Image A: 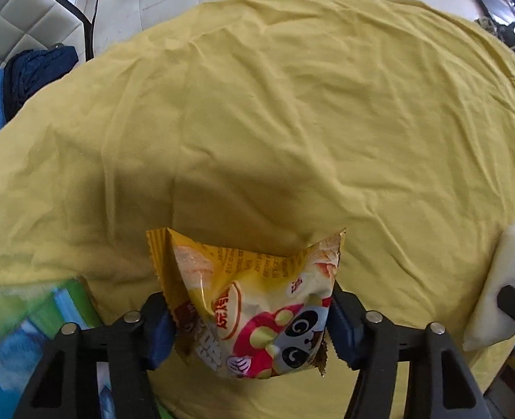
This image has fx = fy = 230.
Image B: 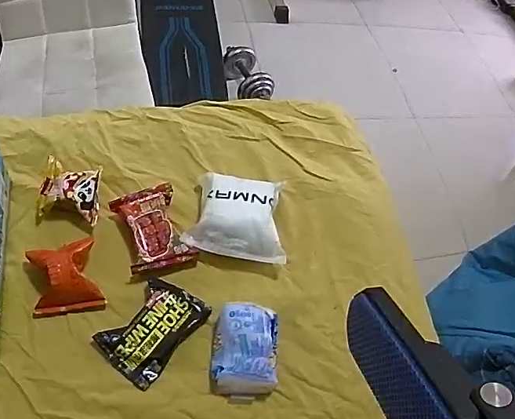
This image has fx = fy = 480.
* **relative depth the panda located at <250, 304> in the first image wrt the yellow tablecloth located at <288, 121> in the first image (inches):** -0.9
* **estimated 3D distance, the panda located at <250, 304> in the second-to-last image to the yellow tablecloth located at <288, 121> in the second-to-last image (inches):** 3.1
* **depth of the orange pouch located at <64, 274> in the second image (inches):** 20.5
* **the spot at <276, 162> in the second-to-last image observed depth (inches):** 4.0
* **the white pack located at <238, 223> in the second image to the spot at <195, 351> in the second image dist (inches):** 6.5
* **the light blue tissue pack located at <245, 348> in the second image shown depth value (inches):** 20.2
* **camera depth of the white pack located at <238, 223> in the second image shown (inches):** 23.1
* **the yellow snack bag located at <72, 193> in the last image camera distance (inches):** 22.6
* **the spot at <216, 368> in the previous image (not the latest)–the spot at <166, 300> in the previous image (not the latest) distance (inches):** 1.4
